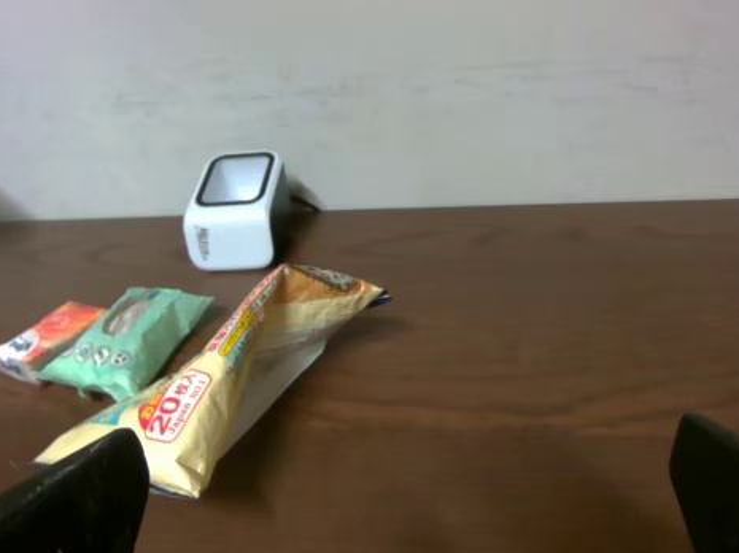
From the camera, how far is the teal packet at pixel (112, 363)?
1. 66 cm 2. 123 cm 3. 36 cm 4. 229 cm
Answer: 3. 36 cm
How far does the hand need to go straight ahead to be even with the yellow snack bag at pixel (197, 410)?
1. 13 cm 2. 7 cm
Answer: 1. 13 cm
so is the teal packet at pixel (112, 363) left of the tool tip or what
1. Yes 2. No
Answer: 1. Yes
In which lateral direction, left or right, does the yellow snack bag sit relative to the gripper?
1. left 2. right
Answer: 1. left
